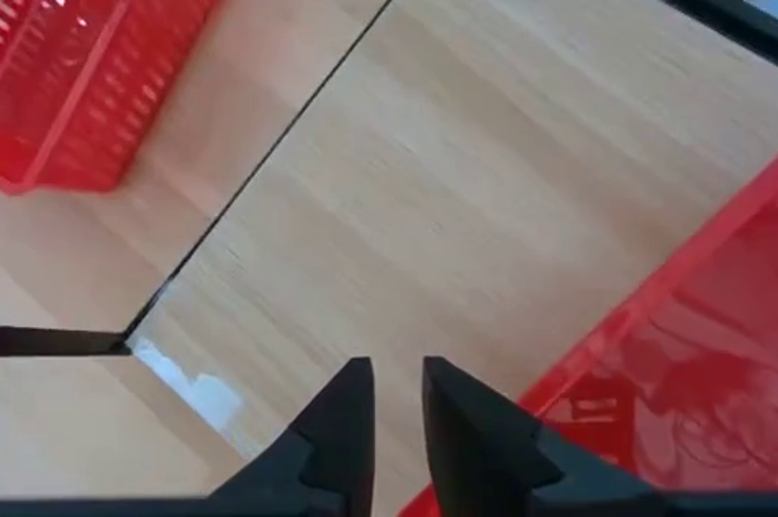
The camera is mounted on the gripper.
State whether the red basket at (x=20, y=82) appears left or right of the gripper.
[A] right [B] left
[B]
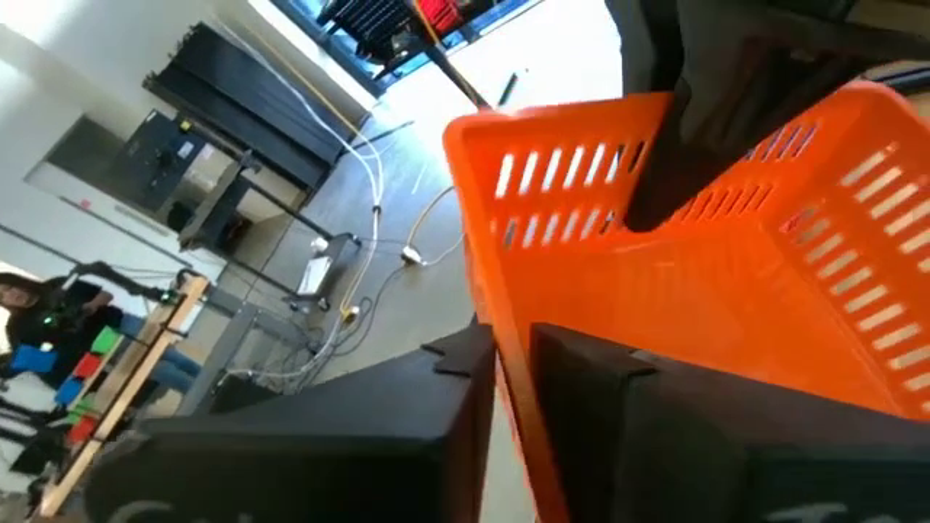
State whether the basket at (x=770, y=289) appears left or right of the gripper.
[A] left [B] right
[B]
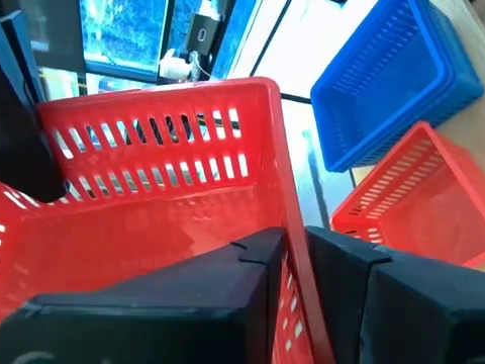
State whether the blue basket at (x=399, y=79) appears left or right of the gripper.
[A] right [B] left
[A]
